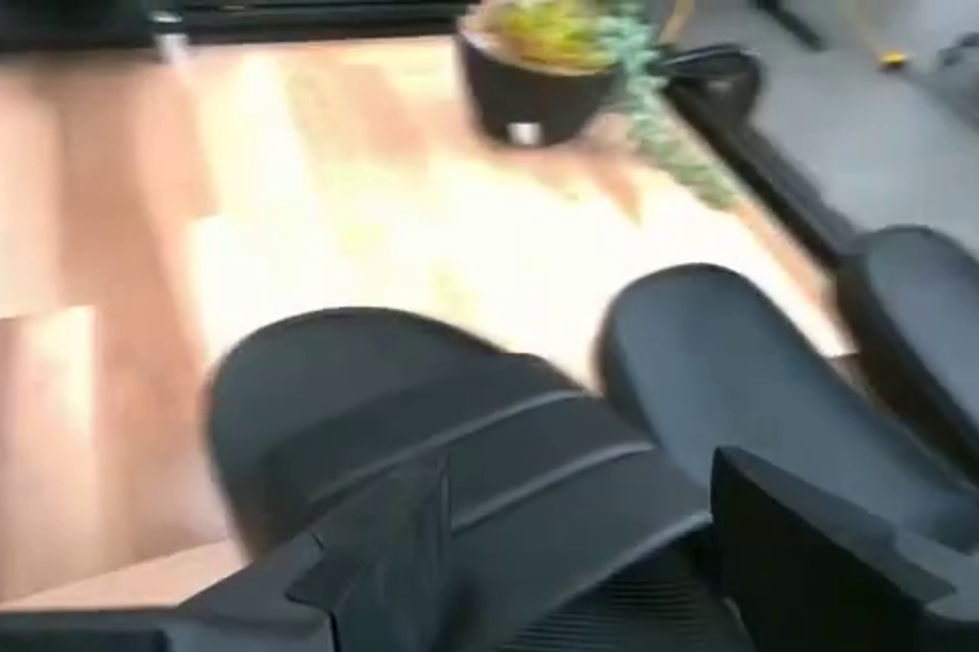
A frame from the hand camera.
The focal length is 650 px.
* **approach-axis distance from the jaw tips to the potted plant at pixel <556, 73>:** 28.8 cm
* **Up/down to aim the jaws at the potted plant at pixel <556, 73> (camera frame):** Up
